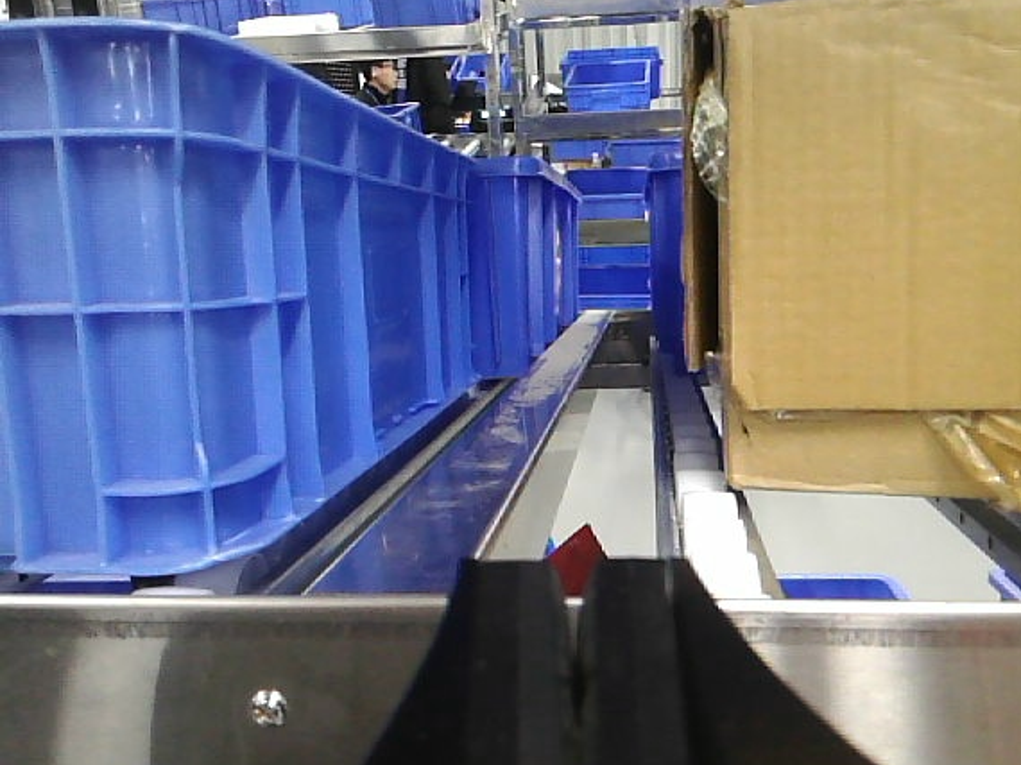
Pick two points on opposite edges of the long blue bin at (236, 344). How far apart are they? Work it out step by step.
Actual size ~ 16.0 cm
Endpoints: (236, 43), (236, 558)
Apparent size = 558 - 43 = 515 px
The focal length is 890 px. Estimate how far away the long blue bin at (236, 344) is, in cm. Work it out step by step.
Depth = focal length * actual size / apparent size = 890 * 16.0 / 515 = 27.7 cm
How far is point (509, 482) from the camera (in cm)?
37.2
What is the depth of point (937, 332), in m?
0.34
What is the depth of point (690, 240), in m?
0.38
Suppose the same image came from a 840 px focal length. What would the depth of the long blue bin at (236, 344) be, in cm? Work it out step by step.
Depth = focal length * actual size / apparent size = 840 * 16.0 / 515 = 26.1 cm
